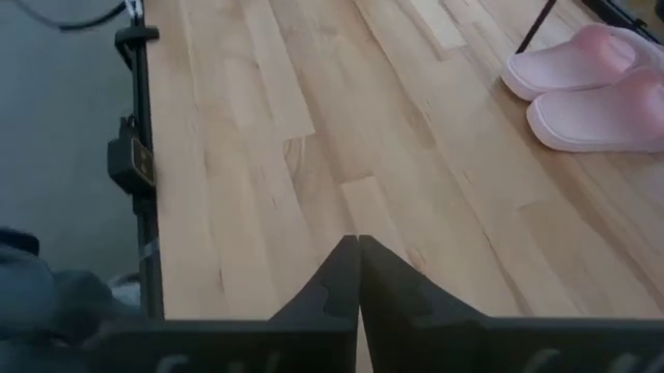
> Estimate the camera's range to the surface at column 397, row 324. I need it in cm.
6.5cm.
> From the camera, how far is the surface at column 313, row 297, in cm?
6.5cm.
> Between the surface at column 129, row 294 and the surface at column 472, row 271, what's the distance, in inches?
13.6in.
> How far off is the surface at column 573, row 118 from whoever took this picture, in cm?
41.2cm.
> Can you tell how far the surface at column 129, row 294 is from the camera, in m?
0.331m.
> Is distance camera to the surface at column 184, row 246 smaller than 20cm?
No.
